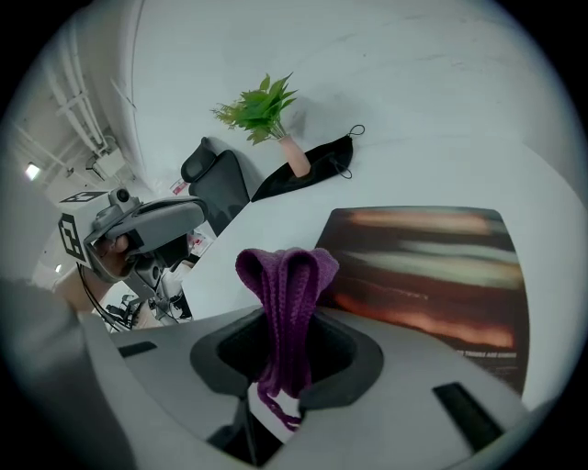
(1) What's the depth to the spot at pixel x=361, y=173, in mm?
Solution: about 266 mm
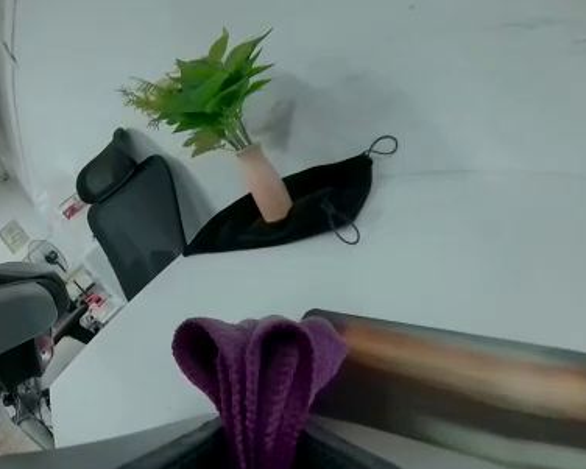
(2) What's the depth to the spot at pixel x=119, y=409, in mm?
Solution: about 158 mm
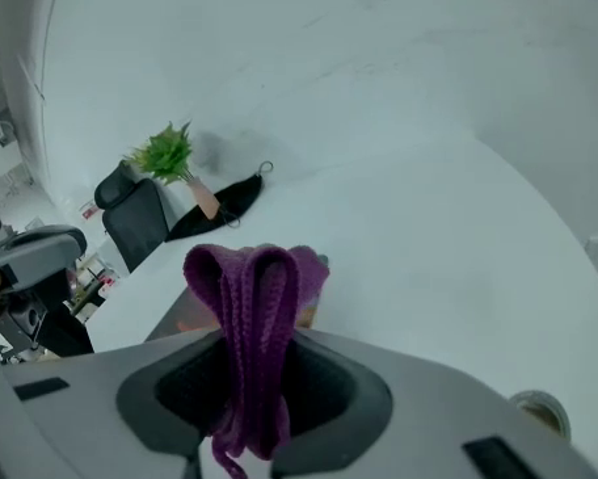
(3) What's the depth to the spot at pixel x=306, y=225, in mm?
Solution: about 339 mm
